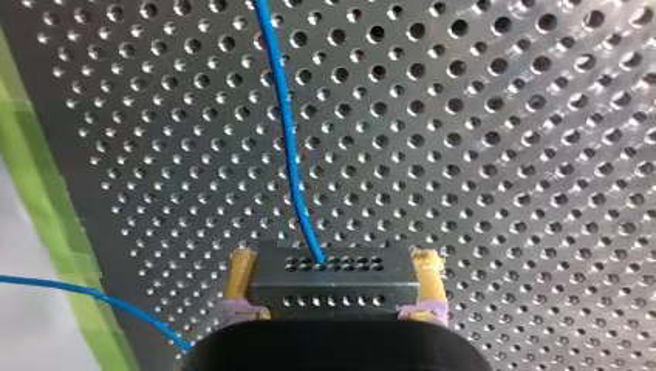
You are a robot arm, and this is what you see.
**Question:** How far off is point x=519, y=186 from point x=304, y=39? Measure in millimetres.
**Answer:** It comes to 146 millimetres.

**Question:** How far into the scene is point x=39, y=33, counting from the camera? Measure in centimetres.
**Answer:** Its depth is about 26.7 centimetres.

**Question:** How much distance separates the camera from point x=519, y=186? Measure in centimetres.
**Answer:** It's about 26.7 centimetres away.

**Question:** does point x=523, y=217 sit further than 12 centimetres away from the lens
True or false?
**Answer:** true

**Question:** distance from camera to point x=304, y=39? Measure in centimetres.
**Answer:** 24.6 centimetres from the camera.

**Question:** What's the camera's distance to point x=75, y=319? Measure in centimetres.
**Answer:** Roughly 41.5 centimetres.

